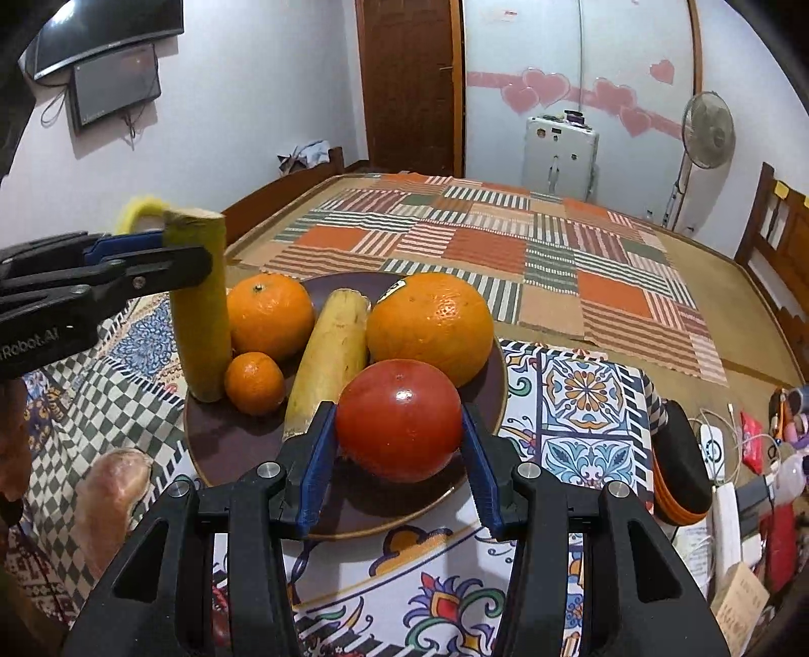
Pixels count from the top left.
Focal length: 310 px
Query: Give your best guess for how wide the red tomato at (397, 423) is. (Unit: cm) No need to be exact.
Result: 4
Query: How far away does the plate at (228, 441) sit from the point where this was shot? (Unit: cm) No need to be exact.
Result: 15
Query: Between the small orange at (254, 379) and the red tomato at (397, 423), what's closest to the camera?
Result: red tomato
